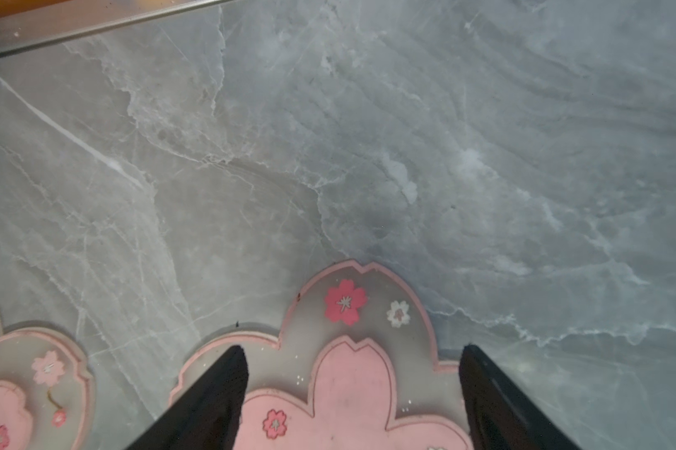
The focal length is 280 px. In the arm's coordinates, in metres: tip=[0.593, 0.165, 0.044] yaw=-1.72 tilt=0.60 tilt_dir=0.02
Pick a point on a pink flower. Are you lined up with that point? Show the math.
Pink flower: pixel (344, 298)
Going straight down, the gripper lands at: (356, 335)
Gap right in the image ≈ -0.005 m
Gap up in the image ≈ 0.014 m
Image right, in the arm's axes = (cos(yaw), sin(yaw)) = (cos(-1.72), sin(-1.72)) = (-0.149, -0.989)
Image up, in the arm's axes = (-sin(yaw), cos(yaw)) = (0.989, -0.149)
Move = gap right * image right + gap up * image up = -0.005 * (-0.149, -0.989) + 0.014 * (0.989, -0.149) = (0.015, 0.003) m
Goal = tip + move = (0.593, 0.165) + (0.015, 0.003) = (0.608, 0.168) m
Length of the move = sqrt(0.015^2 + 0.003^2) = 0.015 m
Lined up (within 0.02 m)? 0.015 < 0.02, so yes
